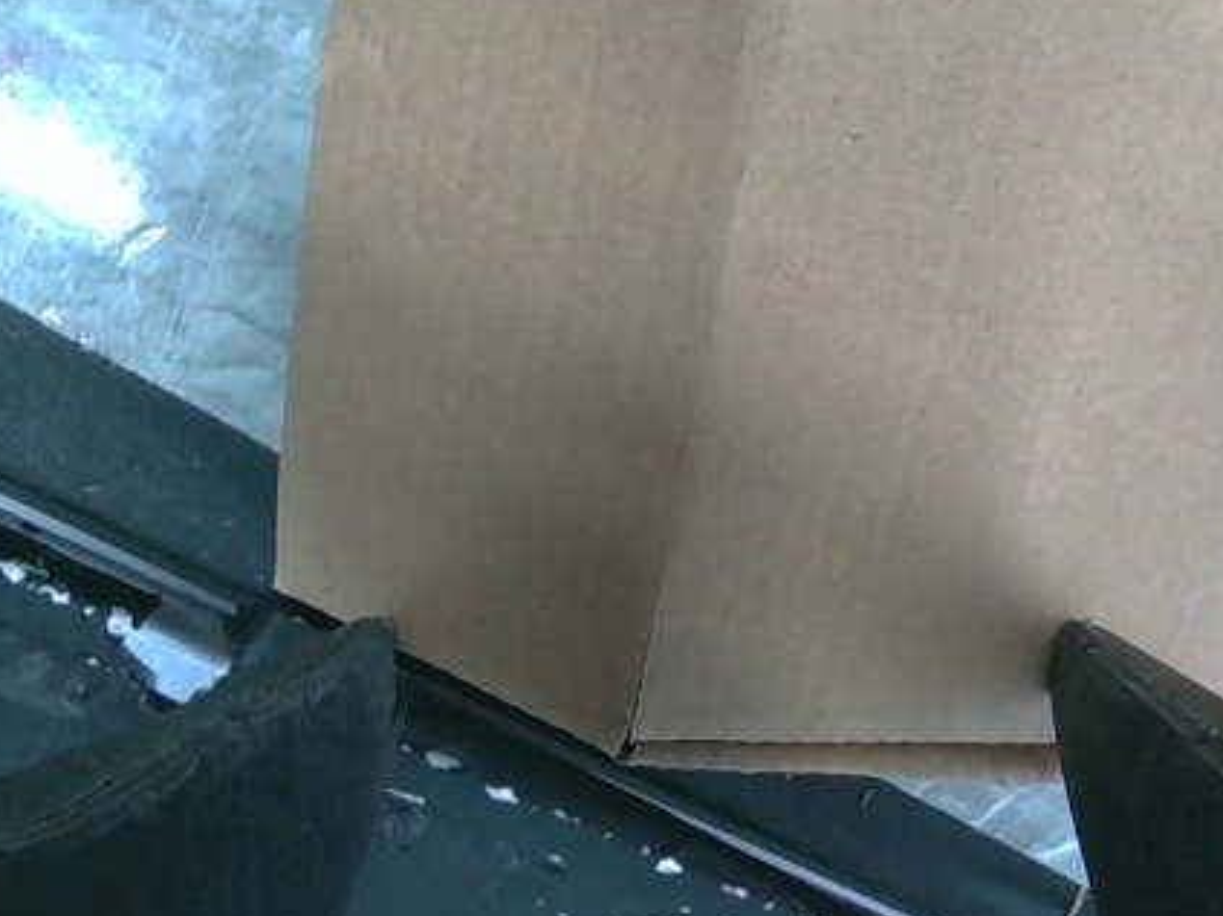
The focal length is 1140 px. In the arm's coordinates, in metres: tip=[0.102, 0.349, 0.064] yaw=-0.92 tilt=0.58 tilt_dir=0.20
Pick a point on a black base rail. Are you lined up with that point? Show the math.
Black base rail: at (76, 547)
Spot straight below the gripper: (721, 652)
Offset right in the picture ≈ -0.090 m
Offset up in the picture ≈ 0.004 m
Picture right, in the arm's axes = (cos(yaw), sin(yaw)) = (cos(-0.92), sin(-0.92)) = (0.606, -0.796)
Picture up, in the arm's axes = (-sin(yaw), cos(yaw)) = (0.796, 0.606)
Move = offset right × picture right + offset up × picture up = -0.090 × (0.606, -0.796) + 0.004 × (0.796, 0.606) = (-0.051, 0.074) m
Goal = tip + move = (0.102, 0.349) + (-0.051, 0.074) = (0.051, 0.423) m
Distance to move = √((-0.051)² + 0.074²) = 0.090 m
Lined up (within 0.02 m)? 0.090 ≥ 0.02, so no
